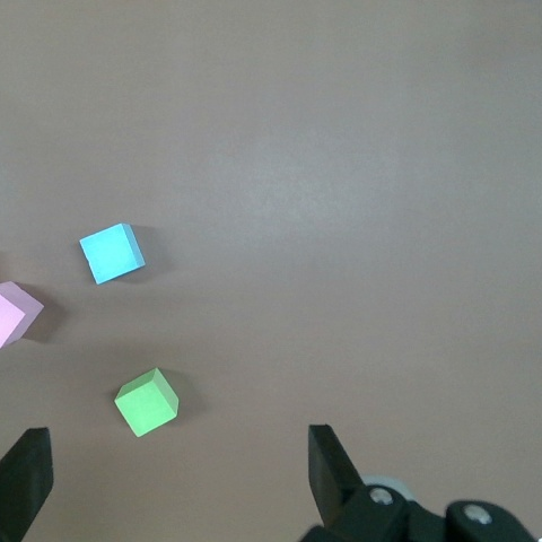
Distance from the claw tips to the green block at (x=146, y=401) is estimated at forty-three centimetres.
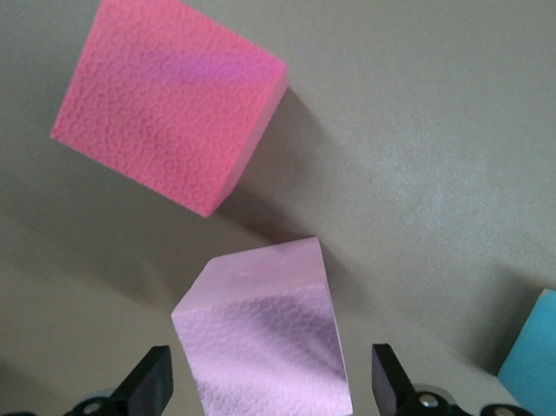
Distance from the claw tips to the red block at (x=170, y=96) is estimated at twelve centimetres.
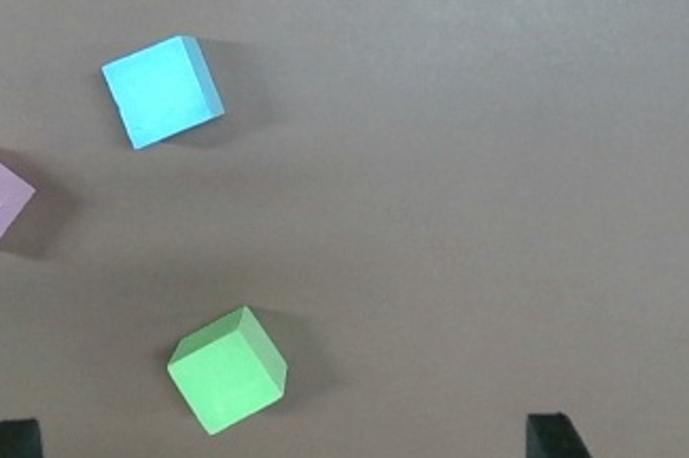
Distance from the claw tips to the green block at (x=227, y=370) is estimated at forty-three centimetres.
